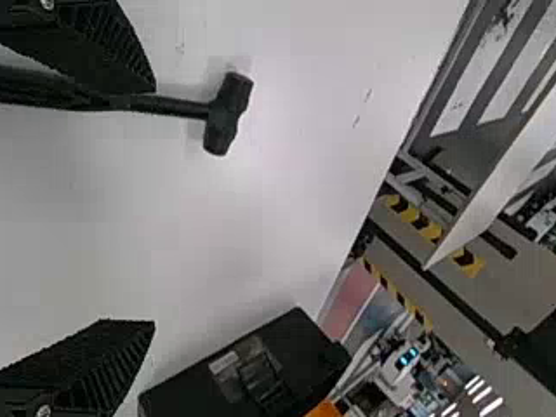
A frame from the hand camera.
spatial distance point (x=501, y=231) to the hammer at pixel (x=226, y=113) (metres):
2.9
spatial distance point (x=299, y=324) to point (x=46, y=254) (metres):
0.5
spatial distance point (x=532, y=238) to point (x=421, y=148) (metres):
1.0
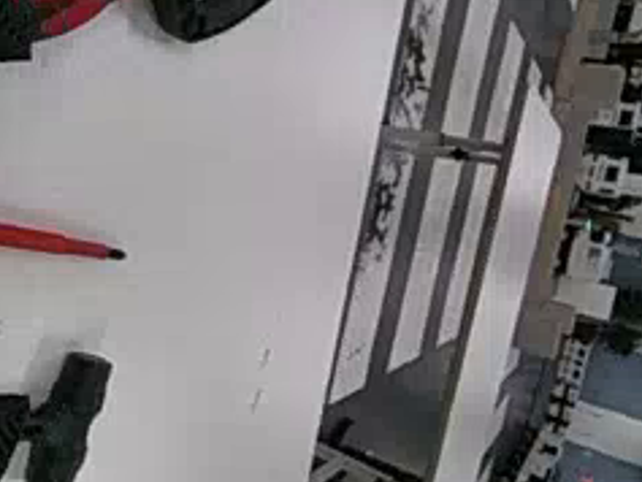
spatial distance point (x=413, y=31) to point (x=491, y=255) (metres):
1.6
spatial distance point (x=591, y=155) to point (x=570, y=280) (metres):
2.0
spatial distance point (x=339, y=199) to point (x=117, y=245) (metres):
0.3
